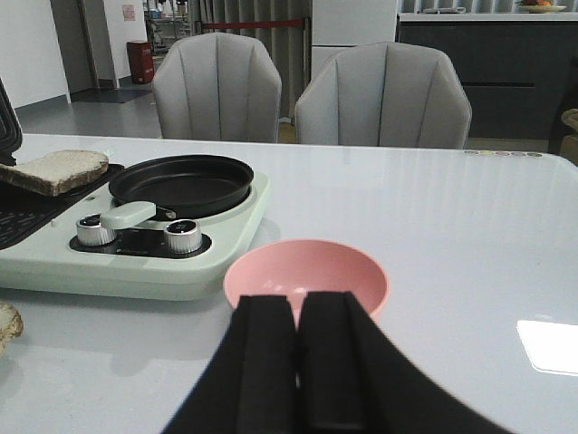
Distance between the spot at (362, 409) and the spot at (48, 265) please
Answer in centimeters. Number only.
38.6
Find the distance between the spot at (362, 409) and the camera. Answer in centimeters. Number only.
7.9
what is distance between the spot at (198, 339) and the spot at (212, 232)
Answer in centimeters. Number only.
10.3
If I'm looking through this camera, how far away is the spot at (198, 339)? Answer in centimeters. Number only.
38.5
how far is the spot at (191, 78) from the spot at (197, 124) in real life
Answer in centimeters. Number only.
17.9
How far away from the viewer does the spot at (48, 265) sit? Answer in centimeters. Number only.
39.4
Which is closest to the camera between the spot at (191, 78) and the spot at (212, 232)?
spot at (212, 232)
